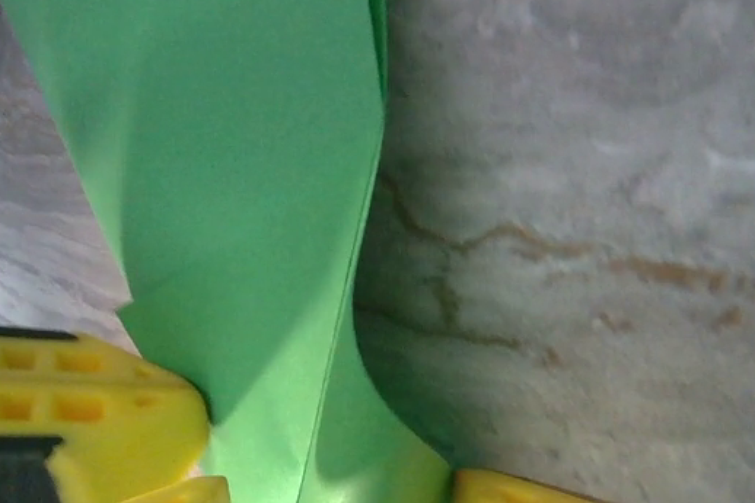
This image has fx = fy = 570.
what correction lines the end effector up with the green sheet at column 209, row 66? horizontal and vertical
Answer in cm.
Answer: 2.4 cm to the left, then 6.4 cm up
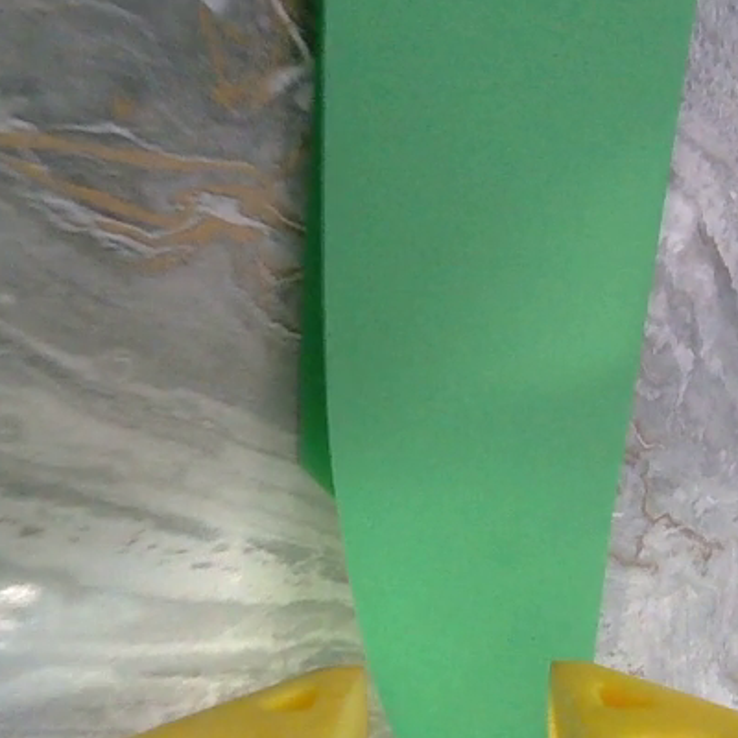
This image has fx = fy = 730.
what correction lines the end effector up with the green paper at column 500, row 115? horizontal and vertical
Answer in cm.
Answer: 0.9 cm to the right, then 6.6 cm up
